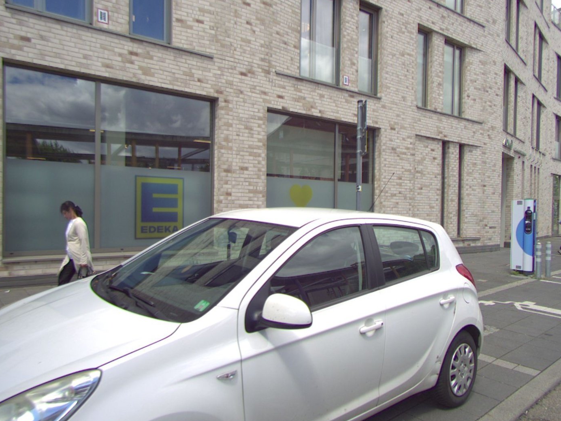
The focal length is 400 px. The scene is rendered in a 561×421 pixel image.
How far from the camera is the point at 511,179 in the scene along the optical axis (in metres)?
17.6

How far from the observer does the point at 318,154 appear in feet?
36.3

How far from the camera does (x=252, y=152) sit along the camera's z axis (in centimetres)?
928

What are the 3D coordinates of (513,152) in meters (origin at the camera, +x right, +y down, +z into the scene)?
(9.61, -2.29, 16.96)

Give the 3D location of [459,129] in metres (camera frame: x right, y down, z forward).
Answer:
(6.19, -2.70, 14.14)

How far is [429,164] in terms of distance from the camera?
13176 mm

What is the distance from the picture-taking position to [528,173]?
61.9 ft

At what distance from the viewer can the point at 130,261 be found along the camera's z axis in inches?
116

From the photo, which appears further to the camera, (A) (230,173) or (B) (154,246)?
(A) (230,173)

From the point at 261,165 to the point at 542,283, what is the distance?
656 centimetres

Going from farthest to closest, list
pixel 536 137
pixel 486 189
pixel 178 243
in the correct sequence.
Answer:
pixel 536 137, pixel 486 189, pixel 178 243

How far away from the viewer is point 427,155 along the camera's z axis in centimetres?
1308

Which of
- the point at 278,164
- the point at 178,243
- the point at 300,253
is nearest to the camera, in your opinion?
the point at 178,243

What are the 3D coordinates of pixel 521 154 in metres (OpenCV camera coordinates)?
(10.45, -2.35, 17.85)

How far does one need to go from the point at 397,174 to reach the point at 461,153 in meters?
3.85

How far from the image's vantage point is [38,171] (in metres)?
7.06

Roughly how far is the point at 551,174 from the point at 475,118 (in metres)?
11.8

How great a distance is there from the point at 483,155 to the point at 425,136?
329 centimetres

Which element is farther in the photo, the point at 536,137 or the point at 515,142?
the point at 536,137

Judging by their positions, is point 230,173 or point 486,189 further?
point 486,189

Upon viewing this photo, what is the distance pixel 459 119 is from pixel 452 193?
2451 mm

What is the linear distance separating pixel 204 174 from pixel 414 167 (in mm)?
7006

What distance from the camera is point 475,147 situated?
1465 centimetres
